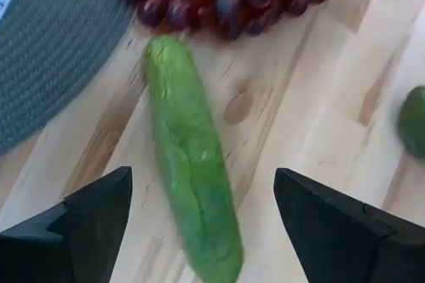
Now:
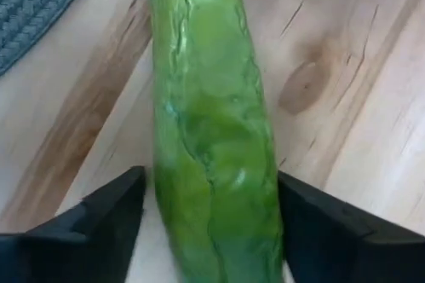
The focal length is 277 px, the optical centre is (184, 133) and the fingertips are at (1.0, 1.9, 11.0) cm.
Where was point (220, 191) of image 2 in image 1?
[194, 163]
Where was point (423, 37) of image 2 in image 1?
[306, 76]
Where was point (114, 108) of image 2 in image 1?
[126, 127]
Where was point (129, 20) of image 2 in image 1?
[133, 76]
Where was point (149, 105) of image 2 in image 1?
[148, 123]
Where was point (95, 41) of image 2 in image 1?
[114, 88]
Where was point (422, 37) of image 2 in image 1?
[305, 75]
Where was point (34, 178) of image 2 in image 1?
[81, 169]
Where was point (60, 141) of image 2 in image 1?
[96, 147]
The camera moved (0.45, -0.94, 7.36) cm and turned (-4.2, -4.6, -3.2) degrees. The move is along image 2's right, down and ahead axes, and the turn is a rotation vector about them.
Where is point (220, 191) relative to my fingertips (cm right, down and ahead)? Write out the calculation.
Same point in image 1: (194, 163)
Lens distortion: small
Without the rotation = (194, 163) rotated by (4.2, 4.6, 3.2) degrees = (215, 144)
Parallax in y = 144 − 191 = -47 px
Pixels from centre = 144 − 133 = 11 px
Depth = (focal length × move down − pixels from centre × move ahead) / parallax = (277 × (-0.94) − 11 × 7.36) / (-47) = (-260.38 − 80.96) / (-47) = -341.34 / (-47) = 7.3 cm
Right of the camera = (x − centre x) × depth / focal length = (220 − 184) × 7.3 / 277 = 0.9 cm
Down from the camera = (y − centre y) × depth / focal length = (191 − 133) × 7.3 / 277 = 1.5 cm
Offset = (right, down, depth) − fingertips = (0.9, 1.5, 7.3) − (1.0, 1.9, 11.0) = (-0.1, -0.4, -3.7) cm
Would the fingertips close on that exact spot? maybe
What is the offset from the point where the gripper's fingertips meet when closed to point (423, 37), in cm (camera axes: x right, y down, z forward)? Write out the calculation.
Same point in image 1: (306, 76)
Lens distortion: small
Without the rotation = (306, 76) rotated by (4.2, 4.6, 3.2) degrees = (340, 60)
Parallax in x = 340 − 423 = -83 px
Pixels from centre = 340 − 184 = 156 px
Depth = (focal length × move right − pixels from centre × move ahead) / parallax = (277 × 0.45 − 156 × 7.36) / (-83) = (124.65 − 1148.16) / (-83) = -1023.51 / (-83) = 12.3 cm
Right of the camera ≈ 10.8 cm
Down from the camera ≈ -4.3 cm
Offset = (right, down, depth) − fingertips = (10.8, -4.3, 12.3) − (1.0, 1.9, 11.0) = (9.8, -6.2, 1.3) cm
Would the fingertips close on that exact spot? no
